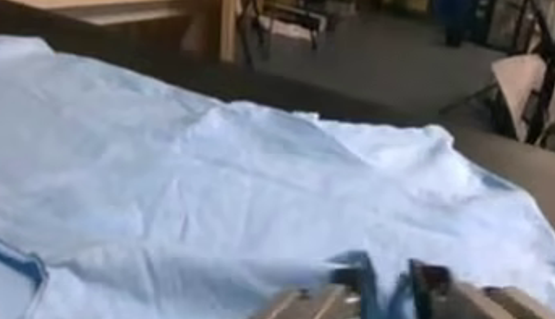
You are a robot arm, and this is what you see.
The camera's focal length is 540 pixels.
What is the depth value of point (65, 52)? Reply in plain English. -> In this image, the depth of point (65, 52) is roughly 609 mm.
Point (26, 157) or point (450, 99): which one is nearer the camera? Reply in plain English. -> Comparing how far point (26, 157) and point (450, 99) are from the camera, the nearer is point (26, 157).
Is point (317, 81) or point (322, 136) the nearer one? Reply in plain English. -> Between point (317, 81) and point (322, 136), the one more in the foreground is point (322, 136).
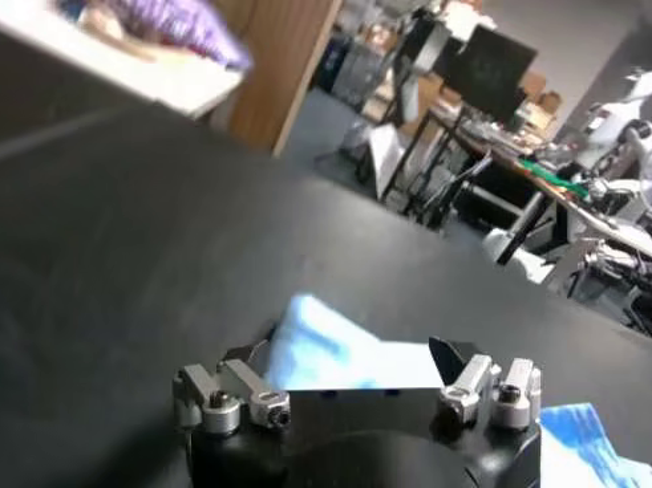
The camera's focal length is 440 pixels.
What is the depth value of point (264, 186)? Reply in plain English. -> In this image, the depth of point (264, 186) is roughly 483 mm.
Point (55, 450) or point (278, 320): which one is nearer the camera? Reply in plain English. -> Comparing how far point (55, 450) and point (278, 320) are from the camera, the nearer is point (55, 450).
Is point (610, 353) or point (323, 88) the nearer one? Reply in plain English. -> Between point (610, 353) and point (323, 88), the one more in the foreground is point (610, 353).
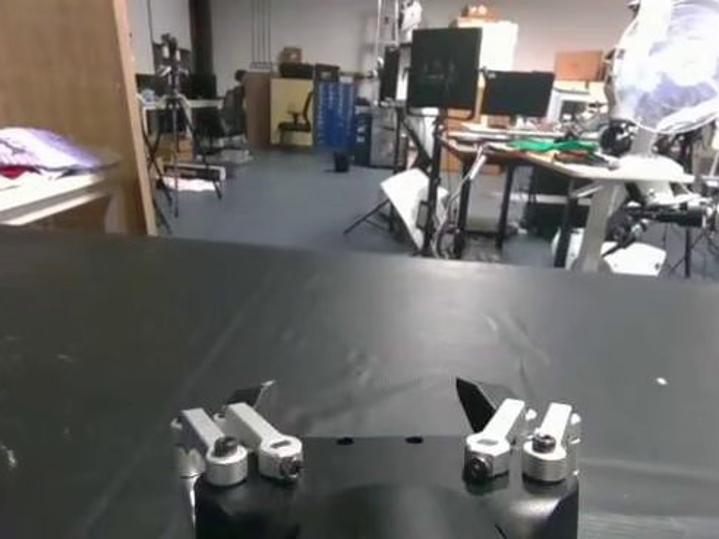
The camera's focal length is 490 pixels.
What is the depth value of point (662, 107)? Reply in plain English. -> In this image, the depth of point (662, 107) is roughly 1352 mm.
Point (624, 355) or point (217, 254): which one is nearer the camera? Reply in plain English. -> Comparing how far point (624, 355) and point (217, 254) are from the camera, the nearer is point (624, 355).
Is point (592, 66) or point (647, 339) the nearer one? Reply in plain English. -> Between point (592, 66) and point (647, 339), the one more in the foreground is point (647, 339).
